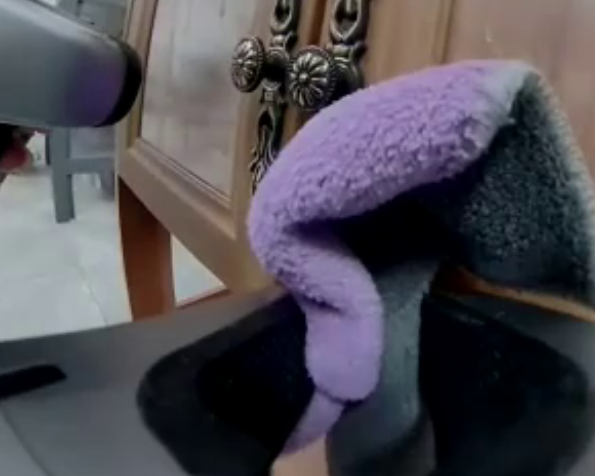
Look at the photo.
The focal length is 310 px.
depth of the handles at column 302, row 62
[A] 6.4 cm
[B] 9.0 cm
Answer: B
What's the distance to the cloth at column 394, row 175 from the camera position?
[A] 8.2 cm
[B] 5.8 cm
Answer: B
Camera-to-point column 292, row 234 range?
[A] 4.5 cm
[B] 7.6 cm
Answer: B
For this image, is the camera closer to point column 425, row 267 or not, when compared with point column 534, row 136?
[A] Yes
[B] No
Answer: B
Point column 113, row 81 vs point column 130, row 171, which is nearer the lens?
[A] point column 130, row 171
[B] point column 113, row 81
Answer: B
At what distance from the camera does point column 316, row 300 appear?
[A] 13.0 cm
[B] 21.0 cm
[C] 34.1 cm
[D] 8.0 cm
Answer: D
